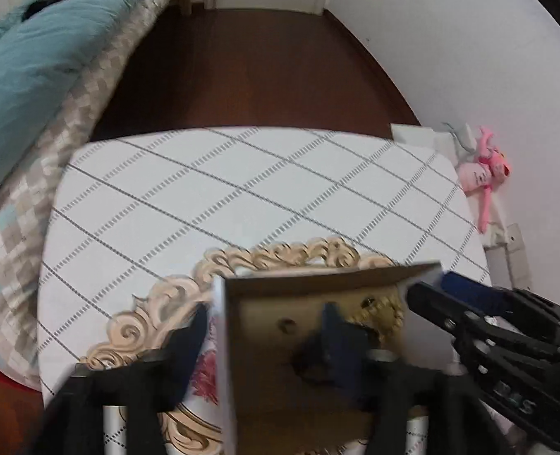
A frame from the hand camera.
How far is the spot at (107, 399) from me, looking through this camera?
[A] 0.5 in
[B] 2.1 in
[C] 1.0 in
[B] 2.1 in
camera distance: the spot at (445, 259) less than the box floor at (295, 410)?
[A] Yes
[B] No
[B] No
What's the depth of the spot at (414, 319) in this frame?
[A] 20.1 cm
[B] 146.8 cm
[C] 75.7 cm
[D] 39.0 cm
[A] 20.1 cm
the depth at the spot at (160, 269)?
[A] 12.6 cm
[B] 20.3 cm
[B] 20.3 cm
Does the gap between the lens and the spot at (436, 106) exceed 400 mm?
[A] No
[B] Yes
[B] Yes
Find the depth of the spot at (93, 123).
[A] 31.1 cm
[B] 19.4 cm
[A] 31.1 cm
